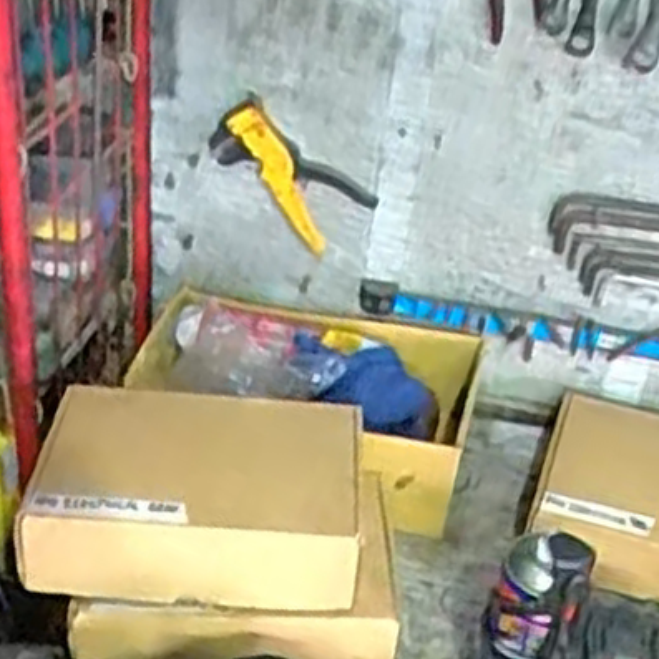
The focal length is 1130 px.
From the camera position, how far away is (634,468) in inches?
44.71

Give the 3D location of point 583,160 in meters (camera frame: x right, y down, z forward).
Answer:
(0.248, -0.163, 1.144)

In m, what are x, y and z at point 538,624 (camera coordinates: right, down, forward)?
(0.154, 0.217, 0.815)

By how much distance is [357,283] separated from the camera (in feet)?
4.112

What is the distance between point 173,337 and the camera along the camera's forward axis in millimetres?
1184

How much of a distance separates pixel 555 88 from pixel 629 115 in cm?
7.5

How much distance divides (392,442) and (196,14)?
1.503 ft

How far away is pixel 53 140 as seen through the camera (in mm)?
1122

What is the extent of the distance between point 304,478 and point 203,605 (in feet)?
0.442

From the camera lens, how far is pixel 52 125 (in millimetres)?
1097

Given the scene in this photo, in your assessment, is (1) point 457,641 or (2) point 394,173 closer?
(1) point 457,641

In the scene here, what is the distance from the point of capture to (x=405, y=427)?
3.746 feet

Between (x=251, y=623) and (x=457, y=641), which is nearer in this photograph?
(x=251, y=623)

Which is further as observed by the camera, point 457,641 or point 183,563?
point 457,641

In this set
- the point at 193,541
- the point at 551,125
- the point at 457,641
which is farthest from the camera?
the point at 551,125

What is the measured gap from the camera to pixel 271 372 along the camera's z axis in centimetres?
116.5

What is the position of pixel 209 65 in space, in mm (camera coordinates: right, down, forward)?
(-120, -259, 1160)

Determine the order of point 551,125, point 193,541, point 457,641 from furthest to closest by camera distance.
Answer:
point 551,125
point 457,641
point 193,541

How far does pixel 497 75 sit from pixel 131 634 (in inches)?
24.60

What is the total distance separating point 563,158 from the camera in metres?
1.144

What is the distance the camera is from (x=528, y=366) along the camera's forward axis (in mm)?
1258

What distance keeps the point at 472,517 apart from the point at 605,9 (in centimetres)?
49.5

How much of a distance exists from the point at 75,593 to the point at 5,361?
0.269 meters
